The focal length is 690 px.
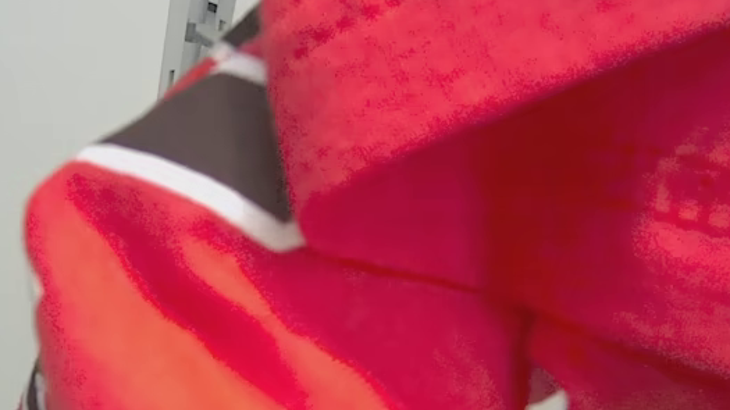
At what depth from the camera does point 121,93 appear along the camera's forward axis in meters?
0.660

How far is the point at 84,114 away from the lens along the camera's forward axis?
0.633 meters

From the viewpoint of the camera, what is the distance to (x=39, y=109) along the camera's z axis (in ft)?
1.939

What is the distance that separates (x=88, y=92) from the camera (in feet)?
2.059
